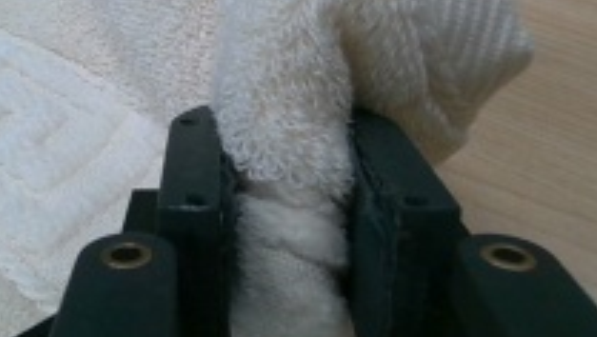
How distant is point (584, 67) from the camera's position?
203 millimetres

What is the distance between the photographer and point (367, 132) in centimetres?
9.4

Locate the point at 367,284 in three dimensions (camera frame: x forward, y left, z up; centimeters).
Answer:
(8.4, -0.9, -1.5)

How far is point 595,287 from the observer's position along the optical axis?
169 millimetres

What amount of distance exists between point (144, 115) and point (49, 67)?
25 mm

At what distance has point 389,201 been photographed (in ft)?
0.255

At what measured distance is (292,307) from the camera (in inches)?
3.29

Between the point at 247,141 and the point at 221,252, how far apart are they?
19 mm

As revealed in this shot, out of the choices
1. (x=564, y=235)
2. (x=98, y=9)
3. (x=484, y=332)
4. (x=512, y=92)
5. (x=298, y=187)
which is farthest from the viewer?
(x=512, y=92)

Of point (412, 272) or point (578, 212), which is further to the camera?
point (578, 212)

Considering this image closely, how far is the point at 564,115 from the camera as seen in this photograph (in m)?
0.195

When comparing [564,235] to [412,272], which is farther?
[564,235]

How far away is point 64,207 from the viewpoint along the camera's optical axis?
3.66 inches

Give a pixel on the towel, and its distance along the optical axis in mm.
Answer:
(92, 18), 116 mm

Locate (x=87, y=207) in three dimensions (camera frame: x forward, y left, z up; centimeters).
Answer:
(9.3, 3.3, -0.6)

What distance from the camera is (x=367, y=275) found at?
8.4cm

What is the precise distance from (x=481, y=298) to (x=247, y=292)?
31 millimetres

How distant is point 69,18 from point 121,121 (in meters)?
0.032
